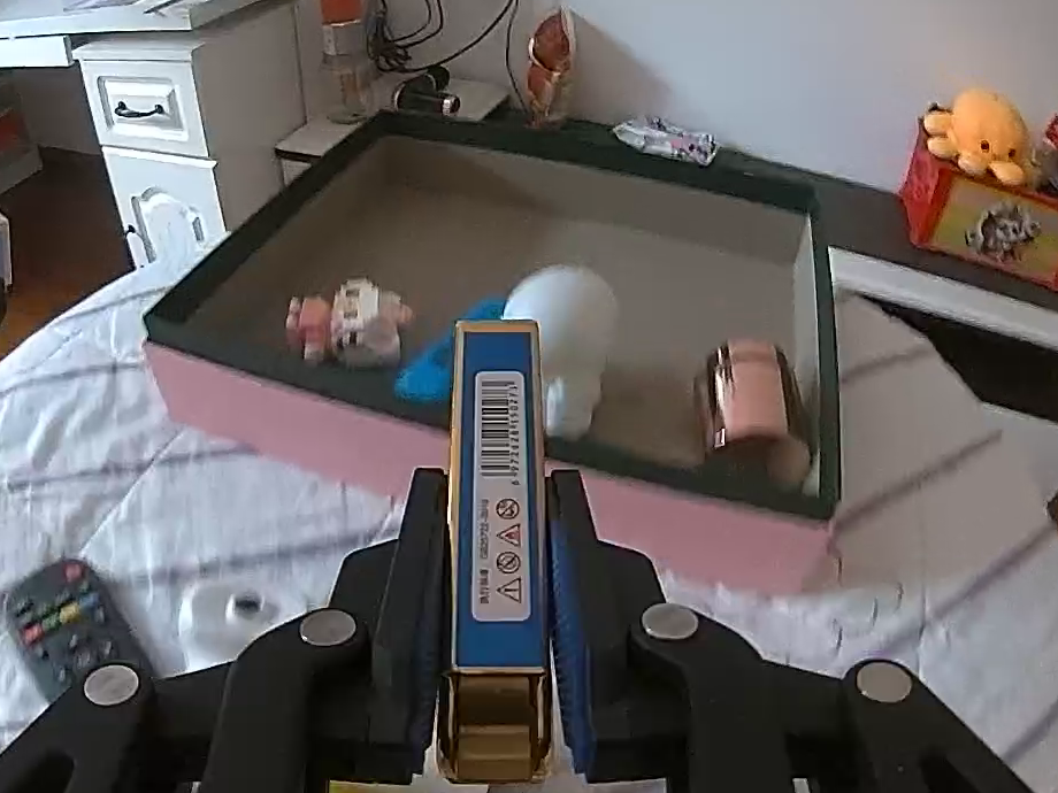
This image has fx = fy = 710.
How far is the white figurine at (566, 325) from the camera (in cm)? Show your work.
Real size ≈ 6.0 cm
Endpoints: (545, 268), (595, 405)
Size in the image = √((595 - 545)² + (405 - 268)²) = 146 px
Distance from the camera = focal length · real size / size in the image = 710 · 6.0 / 146 = 29.2 cm
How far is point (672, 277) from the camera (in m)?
0.391
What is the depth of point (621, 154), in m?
0.405
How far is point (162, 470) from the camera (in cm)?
27.8
